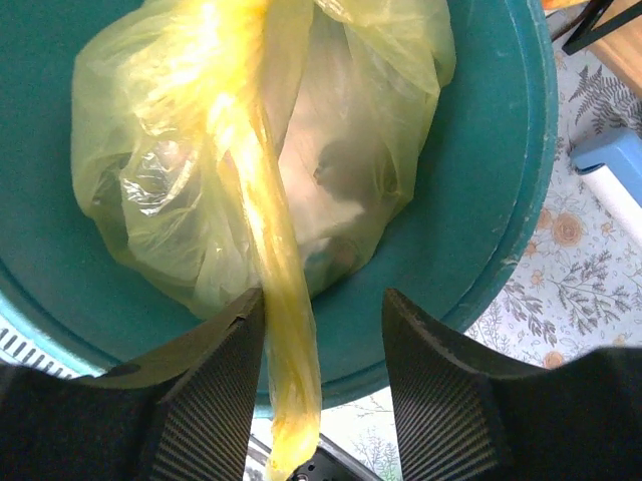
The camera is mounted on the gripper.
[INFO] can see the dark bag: No.
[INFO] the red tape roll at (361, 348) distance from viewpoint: Not visible.
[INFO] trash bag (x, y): (202, 170)
